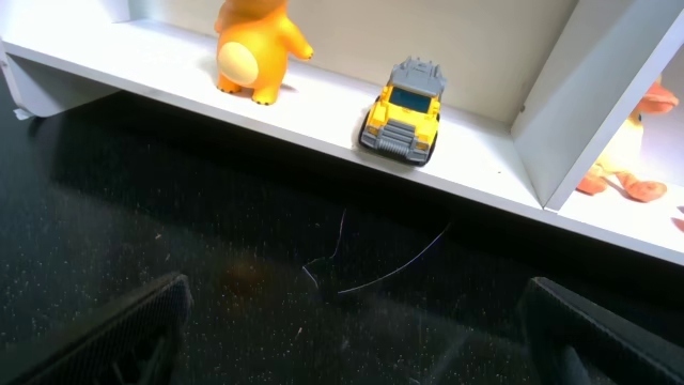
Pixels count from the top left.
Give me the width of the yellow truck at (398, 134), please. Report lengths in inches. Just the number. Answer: 2.0
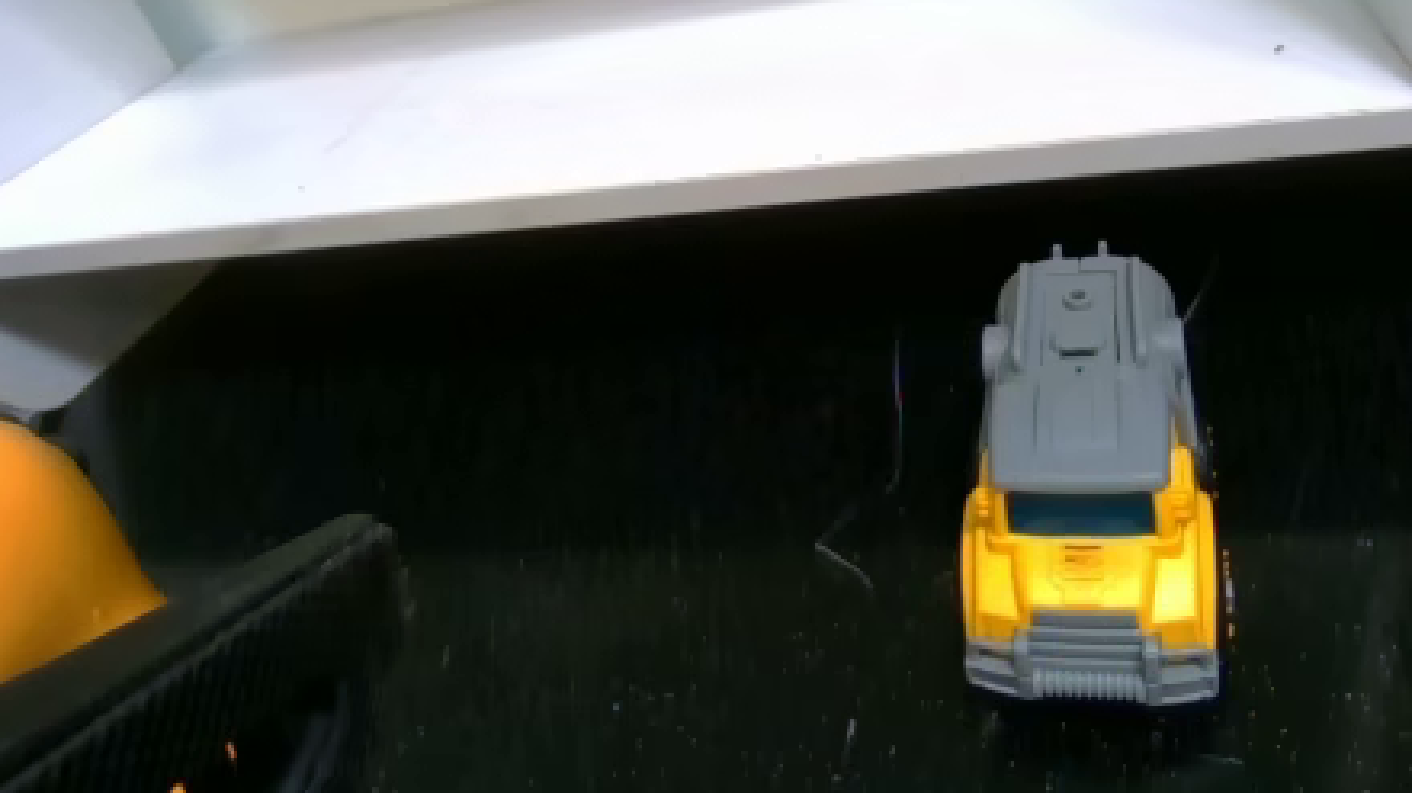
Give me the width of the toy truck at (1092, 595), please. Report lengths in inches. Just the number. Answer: 1.9
